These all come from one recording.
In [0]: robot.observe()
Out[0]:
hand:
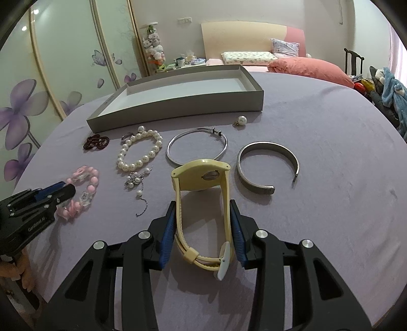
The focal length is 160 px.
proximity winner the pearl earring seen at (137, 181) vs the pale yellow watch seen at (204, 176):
the pale yellow watch
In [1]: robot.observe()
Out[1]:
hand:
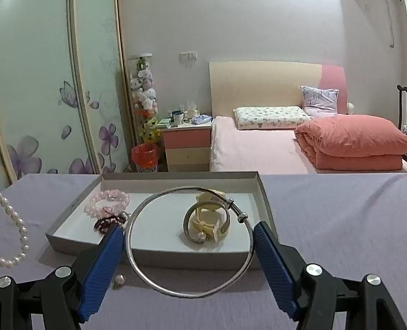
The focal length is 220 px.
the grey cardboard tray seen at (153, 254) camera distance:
24.8 cm
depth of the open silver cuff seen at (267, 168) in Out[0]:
15.3 cm
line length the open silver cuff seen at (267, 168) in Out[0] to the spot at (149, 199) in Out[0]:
12.3 cm
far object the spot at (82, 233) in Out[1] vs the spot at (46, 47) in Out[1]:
the spot at (46, 47) in Out[1]
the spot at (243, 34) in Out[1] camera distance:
194.4 cm
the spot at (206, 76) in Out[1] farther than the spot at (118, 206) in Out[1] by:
177.2 cm
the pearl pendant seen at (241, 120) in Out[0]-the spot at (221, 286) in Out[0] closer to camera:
the spot at (221, 286) in Out[0]
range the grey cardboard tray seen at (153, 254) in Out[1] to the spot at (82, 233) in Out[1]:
16.1 cm
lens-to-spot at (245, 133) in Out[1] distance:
175.6 cm
